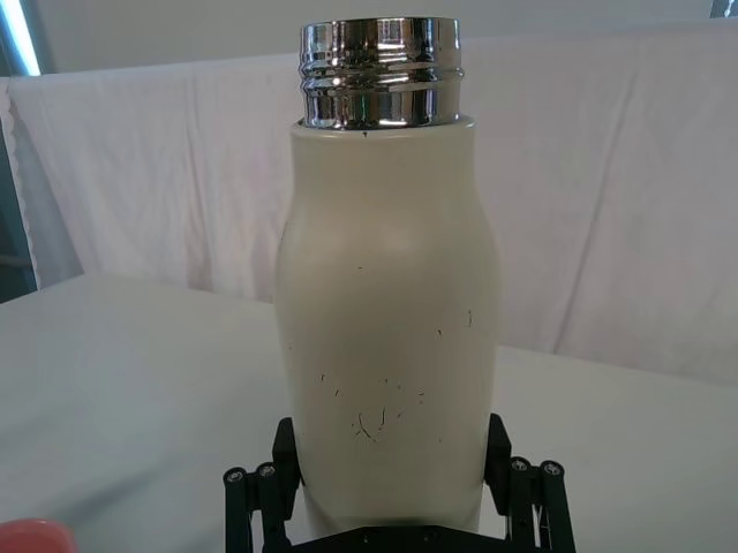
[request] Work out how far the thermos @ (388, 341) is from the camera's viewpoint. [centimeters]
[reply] 11cm
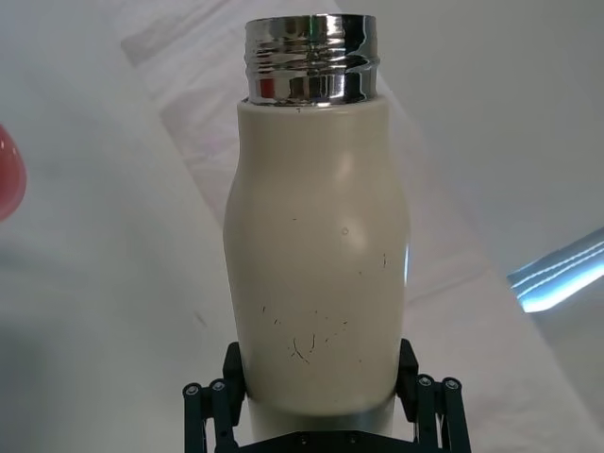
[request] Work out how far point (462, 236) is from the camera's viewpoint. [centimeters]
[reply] 51cm
